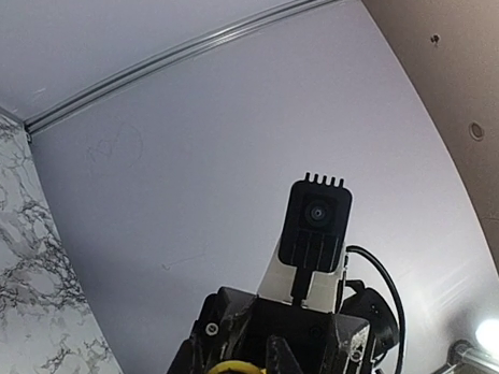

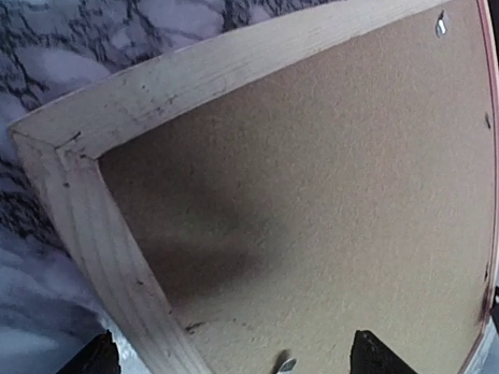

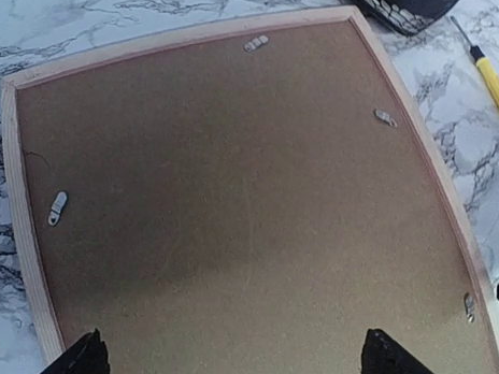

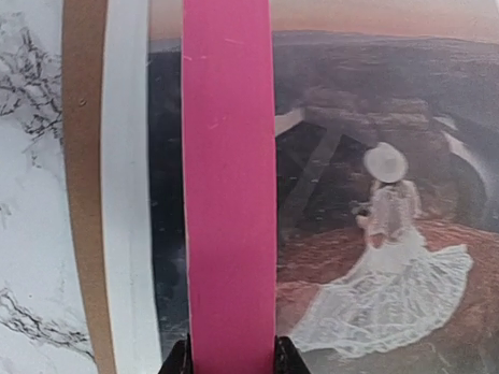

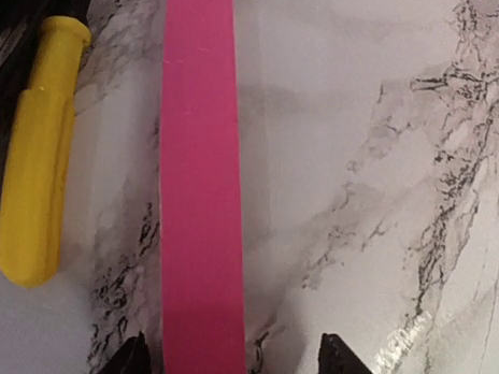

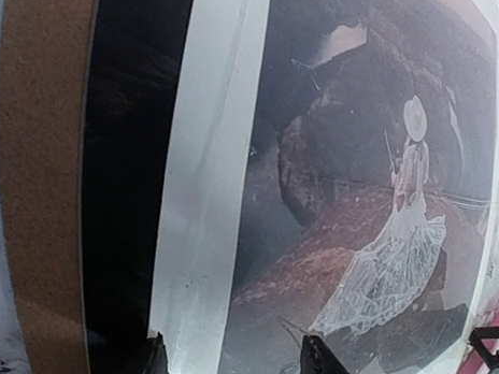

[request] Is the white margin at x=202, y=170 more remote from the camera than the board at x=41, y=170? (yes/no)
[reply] Yes.
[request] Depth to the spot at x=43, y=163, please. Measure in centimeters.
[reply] ~7.6 cm.
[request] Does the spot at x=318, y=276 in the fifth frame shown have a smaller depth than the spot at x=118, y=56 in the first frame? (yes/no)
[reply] Yes.
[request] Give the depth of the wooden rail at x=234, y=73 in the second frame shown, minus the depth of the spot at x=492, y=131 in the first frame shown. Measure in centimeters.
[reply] -63.8 cm.
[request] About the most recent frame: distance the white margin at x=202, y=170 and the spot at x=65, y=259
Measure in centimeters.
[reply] ~4.4 cm.
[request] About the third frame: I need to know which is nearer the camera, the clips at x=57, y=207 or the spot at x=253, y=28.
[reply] The clips at x=57, y=207.
